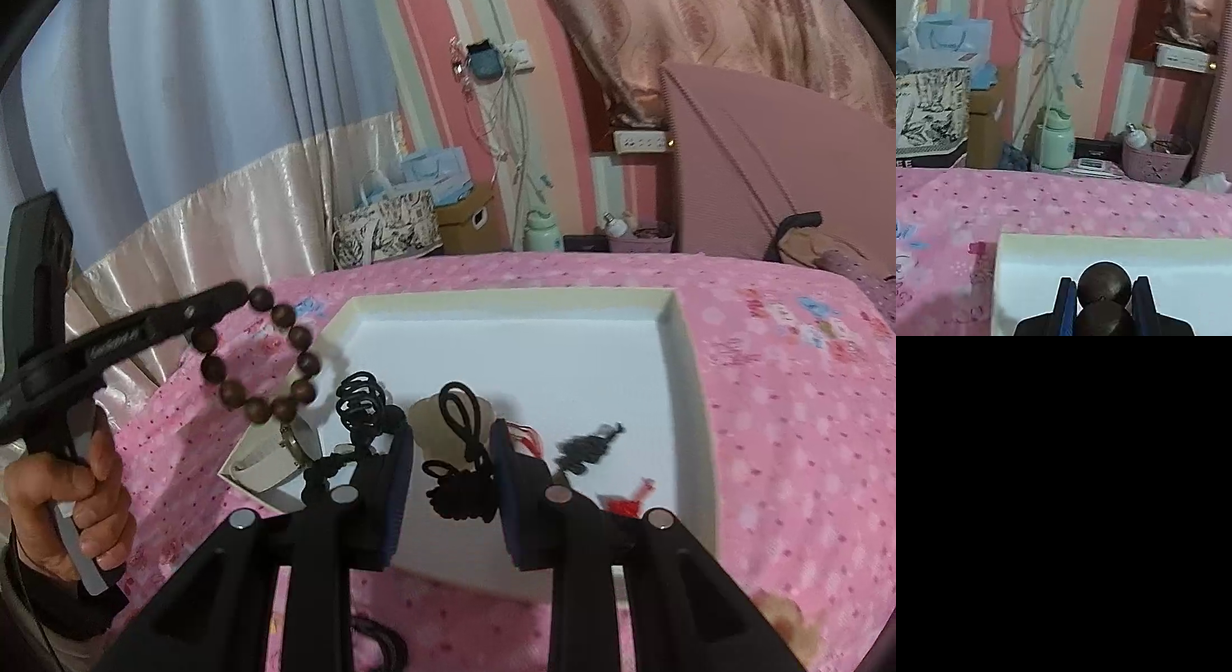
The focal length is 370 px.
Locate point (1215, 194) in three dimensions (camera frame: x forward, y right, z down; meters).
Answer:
(0.440, 0.189, 0.032)

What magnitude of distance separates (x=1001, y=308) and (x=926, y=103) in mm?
440

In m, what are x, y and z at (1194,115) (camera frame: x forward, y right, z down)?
(1.030, 0.376, -0.158)

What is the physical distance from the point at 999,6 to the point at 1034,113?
322 millimetres

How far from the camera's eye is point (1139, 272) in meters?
0.315

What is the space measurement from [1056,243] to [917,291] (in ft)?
0.396

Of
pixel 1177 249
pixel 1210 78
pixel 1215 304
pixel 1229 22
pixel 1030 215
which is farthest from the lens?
pixel 1210 78

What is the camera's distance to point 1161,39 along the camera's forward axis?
964 millimetres

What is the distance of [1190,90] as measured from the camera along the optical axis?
1.032 metres

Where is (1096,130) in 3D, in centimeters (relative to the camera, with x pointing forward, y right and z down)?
(109.3, 9.6, -11.0)

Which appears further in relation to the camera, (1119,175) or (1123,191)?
(1119,175)

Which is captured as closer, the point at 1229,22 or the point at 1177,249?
the point at 1177,249

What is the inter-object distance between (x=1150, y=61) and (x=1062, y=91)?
259 mm

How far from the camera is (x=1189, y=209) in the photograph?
40.4cm

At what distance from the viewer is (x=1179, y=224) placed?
38.0cm

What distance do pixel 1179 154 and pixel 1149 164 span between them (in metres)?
0.093

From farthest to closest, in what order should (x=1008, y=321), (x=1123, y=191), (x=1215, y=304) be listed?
1. (x=1123, y=191)
2. (x=1215, y=304)
3. (x=1008, y=321)

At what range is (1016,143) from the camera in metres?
1.110

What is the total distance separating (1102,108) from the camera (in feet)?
3.478

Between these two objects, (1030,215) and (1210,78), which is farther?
(1210,78)

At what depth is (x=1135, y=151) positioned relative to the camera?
1.021m

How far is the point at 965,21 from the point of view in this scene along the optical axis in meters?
0.887

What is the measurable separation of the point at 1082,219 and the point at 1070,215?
1.4 centimetres
